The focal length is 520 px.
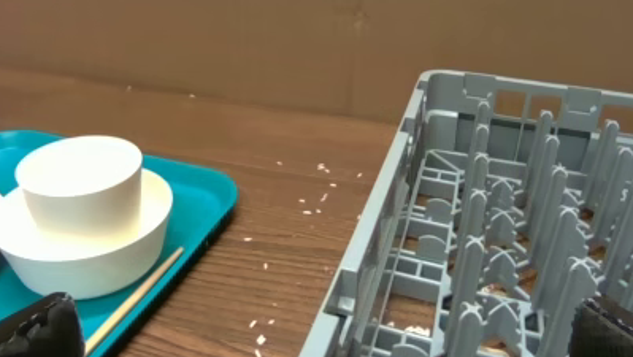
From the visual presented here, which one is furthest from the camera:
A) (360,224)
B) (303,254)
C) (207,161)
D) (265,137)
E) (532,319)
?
(265,137)

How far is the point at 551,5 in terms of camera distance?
0.519 meters

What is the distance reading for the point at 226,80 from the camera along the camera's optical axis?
2.207 feet

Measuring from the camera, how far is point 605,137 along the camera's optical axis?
440mm

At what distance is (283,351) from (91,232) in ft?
0.463

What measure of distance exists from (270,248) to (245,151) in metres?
0.169

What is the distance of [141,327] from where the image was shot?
34.2 cm

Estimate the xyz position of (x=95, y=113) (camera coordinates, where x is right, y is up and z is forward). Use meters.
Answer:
(-0.272, 0.081, 0.633)

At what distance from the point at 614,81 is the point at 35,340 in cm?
59.7

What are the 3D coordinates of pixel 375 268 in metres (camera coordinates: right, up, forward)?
(0.032, -0.049, 0.285)

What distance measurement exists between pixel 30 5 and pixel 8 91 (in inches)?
4.99

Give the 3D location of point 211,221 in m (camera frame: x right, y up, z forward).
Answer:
(-0.085, -0.034, 0.423)

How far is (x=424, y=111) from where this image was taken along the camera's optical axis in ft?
1.553

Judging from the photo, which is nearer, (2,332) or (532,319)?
(2,332)

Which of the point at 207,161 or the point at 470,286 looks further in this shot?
the point at 207,161

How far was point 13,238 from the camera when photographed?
0.332m

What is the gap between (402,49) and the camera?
1.922 feet

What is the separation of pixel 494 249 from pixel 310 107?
34.2 cm

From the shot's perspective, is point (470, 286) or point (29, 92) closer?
point (470, 286)

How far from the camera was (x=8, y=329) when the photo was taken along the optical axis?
0.080 meters

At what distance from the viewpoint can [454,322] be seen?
0.891 ft

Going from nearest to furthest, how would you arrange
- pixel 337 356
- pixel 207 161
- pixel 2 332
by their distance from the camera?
pixel 2 332 → pixel 337 356 → pixel 207 161

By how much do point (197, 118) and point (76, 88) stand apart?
0.687ft
